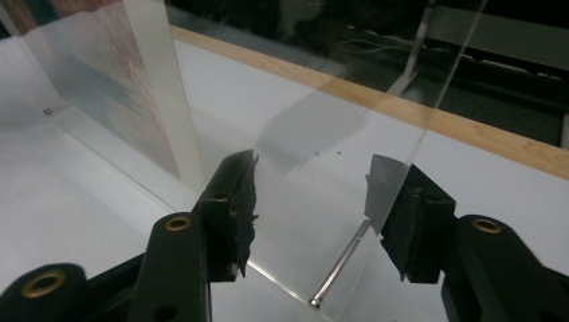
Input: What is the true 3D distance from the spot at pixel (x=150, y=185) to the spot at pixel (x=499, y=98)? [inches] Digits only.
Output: 72.5
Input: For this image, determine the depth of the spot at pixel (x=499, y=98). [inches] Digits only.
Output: 60.3
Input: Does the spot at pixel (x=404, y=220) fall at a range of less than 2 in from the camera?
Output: No
